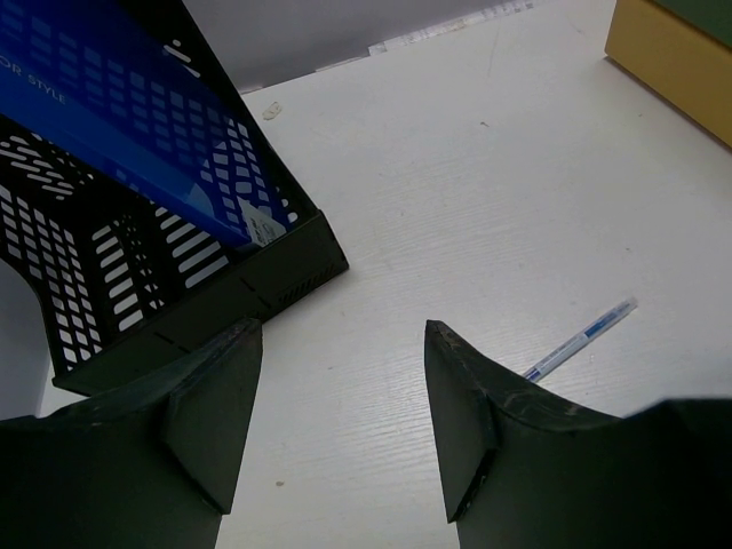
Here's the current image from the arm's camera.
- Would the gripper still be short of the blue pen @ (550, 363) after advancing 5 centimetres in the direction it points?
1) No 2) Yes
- 2
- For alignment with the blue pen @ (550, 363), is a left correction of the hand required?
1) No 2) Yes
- 1
